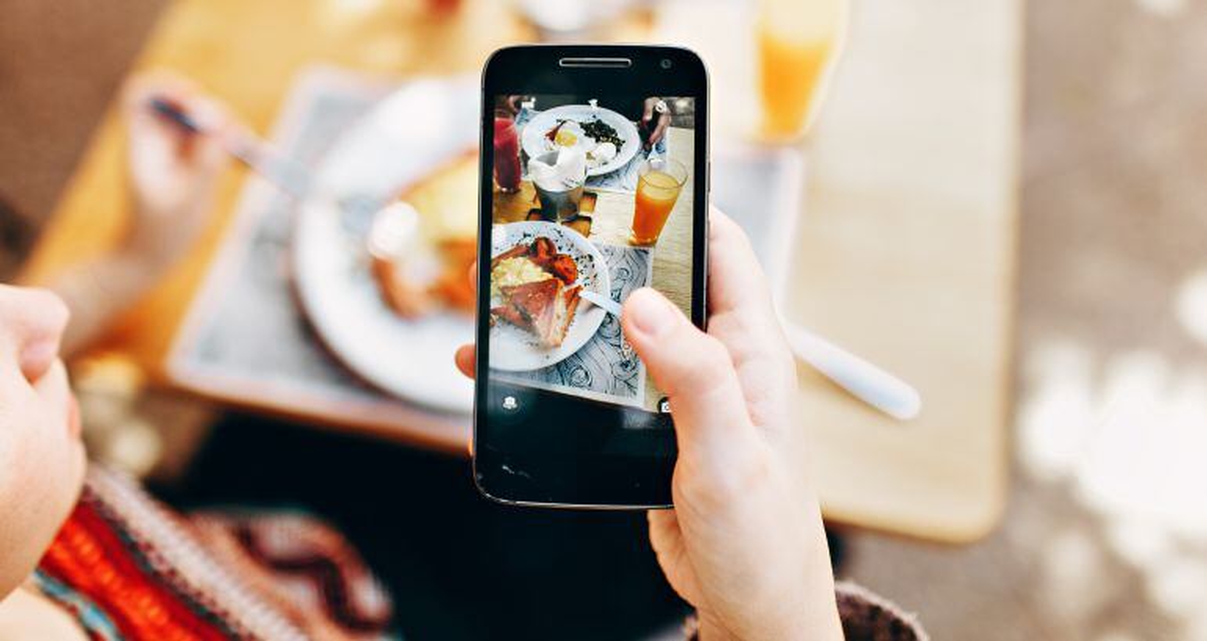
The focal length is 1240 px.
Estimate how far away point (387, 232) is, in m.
0.51
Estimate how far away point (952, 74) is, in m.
0.54
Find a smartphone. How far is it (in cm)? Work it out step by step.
Location: (580, 265)
Edges: (561, 503), (602, 46)
Apparent size = √((602 - 561)² + (503 - 46)²) = 459 px
Actual size ≈ 14.2 cm
Distance from the camera = focal length × actual size / apparent size = 1240 × 14.2 / 459 = 38.4 cm
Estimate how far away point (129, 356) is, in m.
0.50
